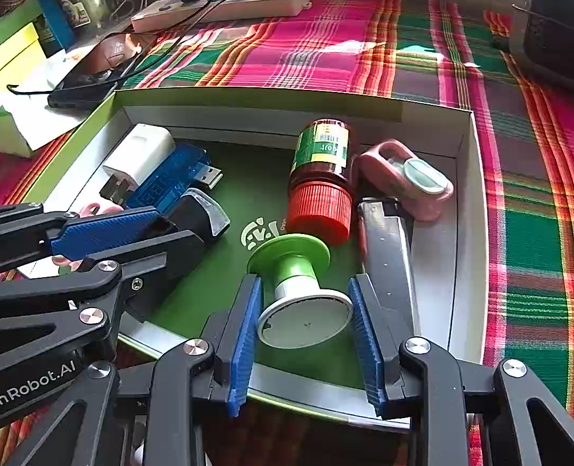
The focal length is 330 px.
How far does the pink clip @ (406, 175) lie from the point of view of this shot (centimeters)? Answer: That's 14 centimeters.
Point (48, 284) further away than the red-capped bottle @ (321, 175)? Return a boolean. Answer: False
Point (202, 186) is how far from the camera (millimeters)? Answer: Maybe 176 millimeters.
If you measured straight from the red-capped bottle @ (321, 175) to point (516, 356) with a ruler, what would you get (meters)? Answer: roughly 0.12 meters
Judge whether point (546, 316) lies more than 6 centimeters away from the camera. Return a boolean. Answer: True
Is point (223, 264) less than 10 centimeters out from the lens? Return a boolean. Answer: False
